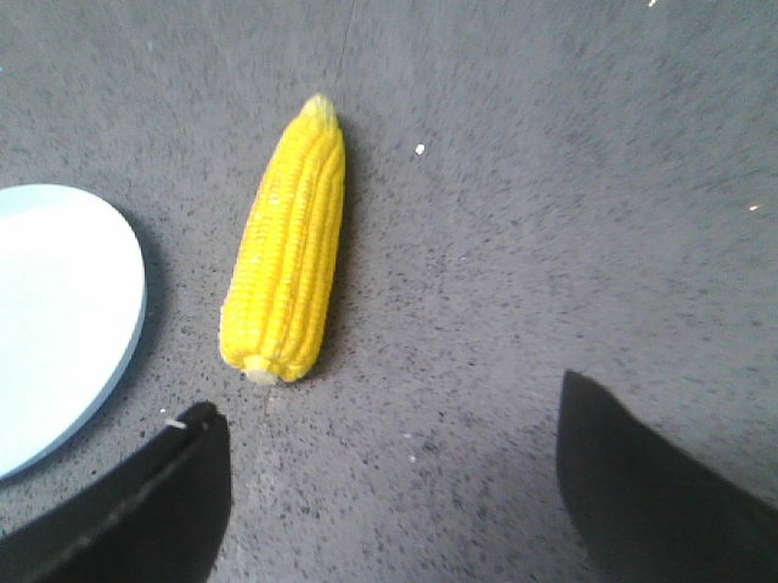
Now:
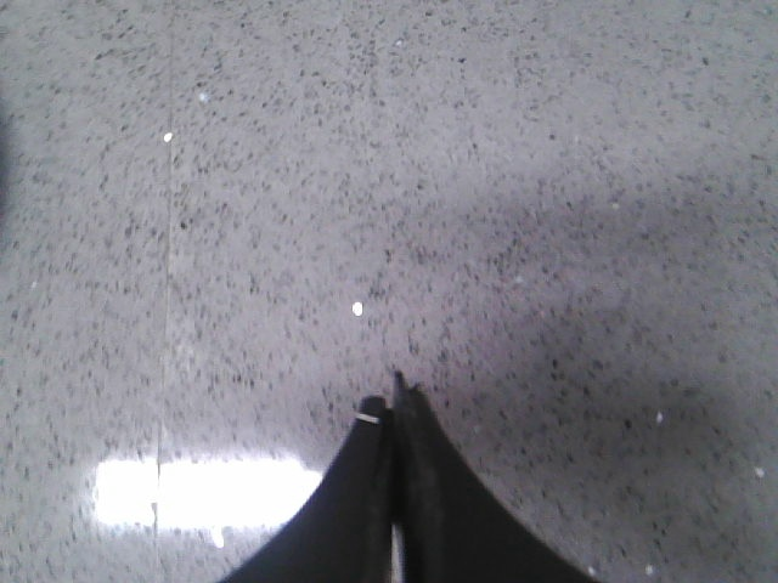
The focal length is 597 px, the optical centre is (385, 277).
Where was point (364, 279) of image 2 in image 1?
[420, 434]
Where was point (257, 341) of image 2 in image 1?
[326, 479]
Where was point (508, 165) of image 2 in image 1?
[547, 354]
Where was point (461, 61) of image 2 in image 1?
[513, 272]
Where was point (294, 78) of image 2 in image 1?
[383, 274]
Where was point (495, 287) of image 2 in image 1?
[532, 454]
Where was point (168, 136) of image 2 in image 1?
hidden
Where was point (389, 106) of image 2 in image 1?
[454, 300]
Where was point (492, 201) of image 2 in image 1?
[533, 381]
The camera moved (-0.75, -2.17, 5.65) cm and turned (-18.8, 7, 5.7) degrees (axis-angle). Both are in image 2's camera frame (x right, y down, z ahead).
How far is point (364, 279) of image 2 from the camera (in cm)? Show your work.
Match in image 1: (420, 434)
Lens distortion: small
Corrected for the turn = (420, 434) rotated by (18.8, -7, -5.7) degrees = (352, 234)
Shift in y = 234 - 279 = -45 px
Pixels from centre = 234 - 277 = -43 px
Depth = (focal length * move down - pixels from centre * move ahead) / shift = (597 * (-2.17) - (-43) * 5.65) / (-45) = (-1295.49 - (-242.95)) / (-45) = -1052.54 / (-45) = 23.4 cm
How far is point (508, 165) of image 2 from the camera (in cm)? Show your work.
Match in image 1: (547, 354)
Lens distortion: small
Corrected for the turn = (547, 354) rotated by (18.8, -7, -5.7) degrees = (469, 144)
Shift in x = 469 - 508 = -39 px
Pixels from centre = 469 - 385 = 84 px
Depth = (focal length * move right - pixels from centre * move ahead) / shift = (597 * (-0.75) - 84 * 5.65) / (-39) = (-447.75 - 474.6) / (-39) = -922.35 / (-39) = 23.7 cm
